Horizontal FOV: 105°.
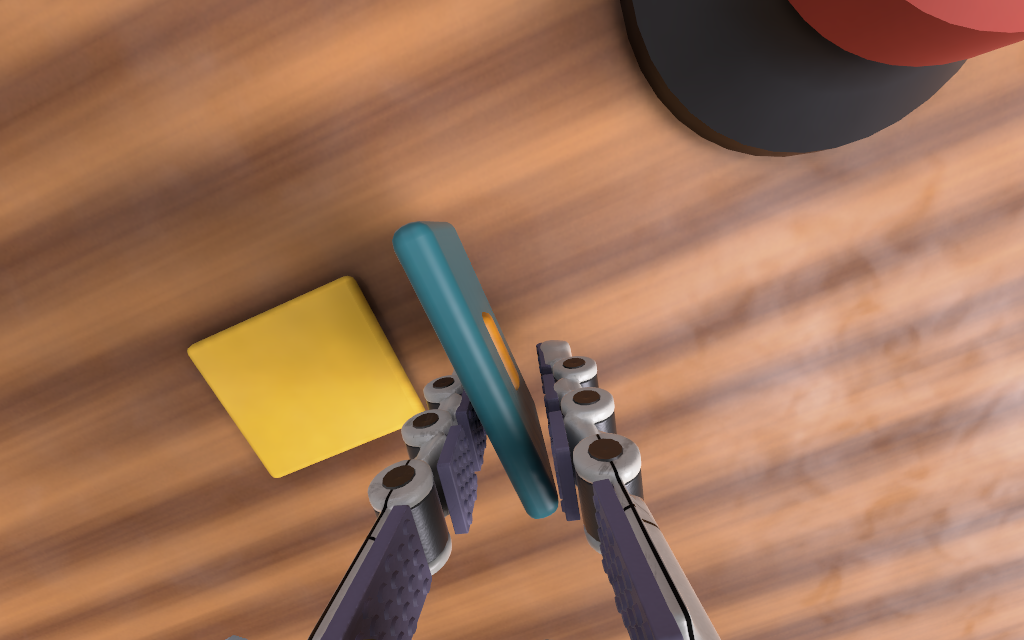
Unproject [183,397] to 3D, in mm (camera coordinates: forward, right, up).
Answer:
(199, -167, -39)

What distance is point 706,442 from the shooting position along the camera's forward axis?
0.691 ft

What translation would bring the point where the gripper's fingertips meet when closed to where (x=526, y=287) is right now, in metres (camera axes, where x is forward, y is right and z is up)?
(0.040, 0.006, 0.043)

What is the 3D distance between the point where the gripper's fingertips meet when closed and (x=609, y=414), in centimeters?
4.8

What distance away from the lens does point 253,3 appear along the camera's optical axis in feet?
0.512

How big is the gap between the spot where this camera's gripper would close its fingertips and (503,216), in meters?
0.081

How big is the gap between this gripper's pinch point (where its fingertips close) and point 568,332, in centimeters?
5.8

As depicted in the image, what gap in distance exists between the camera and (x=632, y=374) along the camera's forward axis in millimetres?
200

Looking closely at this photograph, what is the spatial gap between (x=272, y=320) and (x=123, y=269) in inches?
2.89

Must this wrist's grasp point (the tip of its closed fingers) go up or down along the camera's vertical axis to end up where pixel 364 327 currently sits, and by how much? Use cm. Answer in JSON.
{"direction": "up", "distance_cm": 2.4}

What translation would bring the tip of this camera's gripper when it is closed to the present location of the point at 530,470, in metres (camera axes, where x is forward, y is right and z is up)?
(-0.046, 0.004, -0.012)

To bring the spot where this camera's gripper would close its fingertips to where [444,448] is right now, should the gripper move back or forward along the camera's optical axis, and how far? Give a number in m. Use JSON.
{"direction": "back", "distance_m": 0.046}

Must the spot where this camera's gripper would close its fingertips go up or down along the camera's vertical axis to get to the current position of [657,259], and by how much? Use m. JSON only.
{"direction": "up", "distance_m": 0.056}

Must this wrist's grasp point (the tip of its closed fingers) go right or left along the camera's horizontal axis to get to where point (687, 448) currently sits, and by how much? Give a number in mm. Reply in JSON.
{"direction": "right", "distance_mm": 94}

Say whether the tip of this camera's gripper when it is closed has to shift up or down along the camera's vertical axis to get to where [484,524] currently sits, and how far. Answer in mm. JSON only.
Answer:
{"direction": "down", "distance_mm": 88}

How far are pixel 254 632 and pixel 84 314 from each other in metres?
0.206

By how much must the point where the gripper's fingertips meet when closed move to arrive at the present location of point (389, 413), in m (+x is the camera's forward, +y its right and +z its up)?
(0.047, -0.062, -0.019)

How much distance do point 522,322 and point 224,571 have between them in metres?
0.228

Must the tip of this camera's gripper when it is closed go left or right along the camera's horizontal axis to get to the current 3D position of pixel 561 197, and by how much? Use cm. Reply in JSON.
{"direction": "right", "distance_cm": 2.1}

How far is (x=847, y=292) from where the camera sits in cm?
19.0
